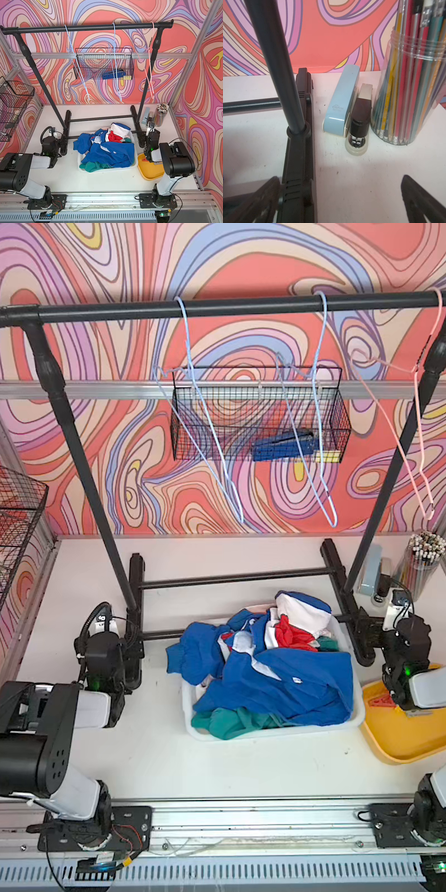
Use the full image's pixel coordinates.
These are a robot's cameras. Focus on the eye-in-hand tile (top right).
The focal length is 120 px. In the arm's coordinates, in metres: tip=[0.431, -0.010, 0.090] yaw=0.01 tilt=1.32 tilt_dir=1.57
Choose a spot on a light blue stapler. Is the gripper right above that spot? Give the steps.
Light blue stapler: at (341, 108)
Where the gripper would land: (339, 212)
Gap right in the picture ≈ -0.001 m
Gap up in the picture ≈ 0.118 m
Picture right, in the arm's axes = (cos(yaw), sin(yaw)) = (cos(0.01), sin(0.01)) = (1.000, 0.010)
Picture up, in the arm's axes = (-sin(yaw), cos(yaw)) = (-0.010, 1.000)
Move = gap right × picture right + gap up × picture up = -0.001 × (1.000, 0.010) + 0.118 × (-0.010, 1.000) = (-0.002, 0.118) m
New position = tip + move = (0.431, -0.010) + (-0.002, 0.118) = (0.429, 0.108) m
Length of the move = √((-0.002)² + 0.118²) = 0.118 m
Lined up (within 0.02 m)? 0.118 ≥ 0.02, so no
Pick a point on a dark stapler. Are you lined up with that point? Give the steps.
Dark stapler: at (360, 115)
Where the gripper would land: (339, 212)
Gap right in the picture ≈ 0.026 m
Gap up in the picture ≈ 0.096 m
Picture right, in the arm's axes = (cos(yaw), sin(yaw)) = (cos(0.01), sin(0.01)) = (1.000, 0.010)
Picture up, in the arm's axes = (-sin(yaw), cos(yaw)) = (-0.010, 1.000)
Move = gap right × picture right + gap up × picture up = 0.026 × (1.000, 0.010) + 0.096 × (-0.010, 1.000) = (0.025, 0.096) m
New position = tip + move = (0.431, -0.010) + (0.025, 0.096) = (0.456, 0.086) m
Length of the move = √(0.025² + 0.096²) = 0.099 m
Lined up (within 0.02 m)? 0.099 ≥ 0.02, so no
